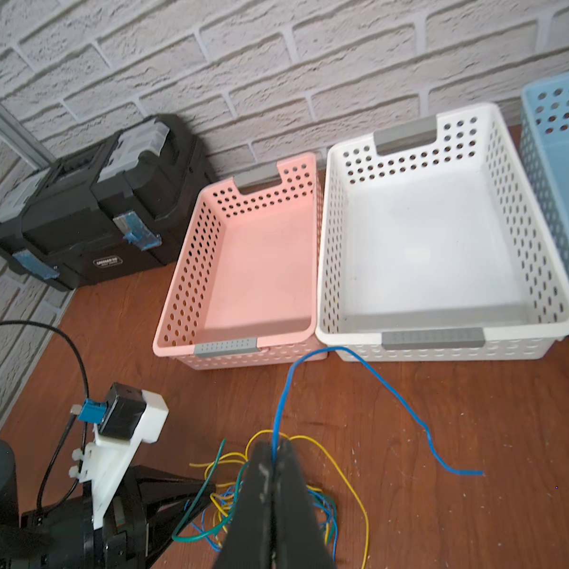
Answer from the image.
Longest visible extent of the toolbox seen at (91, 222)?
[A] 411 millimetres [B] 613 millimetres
A
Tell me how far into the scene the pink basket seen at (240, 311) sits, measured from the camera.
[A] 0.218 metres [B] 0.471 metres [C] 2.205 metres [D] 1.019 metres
B
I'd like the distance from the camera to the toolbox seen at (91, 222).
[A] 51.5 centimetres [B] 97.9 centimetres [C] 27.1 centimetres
A
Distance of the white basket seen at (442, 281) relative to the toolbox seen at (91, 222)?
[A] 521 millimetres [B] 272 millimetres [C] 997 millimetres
A
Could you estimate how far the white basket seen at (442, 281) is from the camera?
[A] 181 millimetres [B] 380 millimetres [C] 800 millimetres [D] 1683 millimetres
B
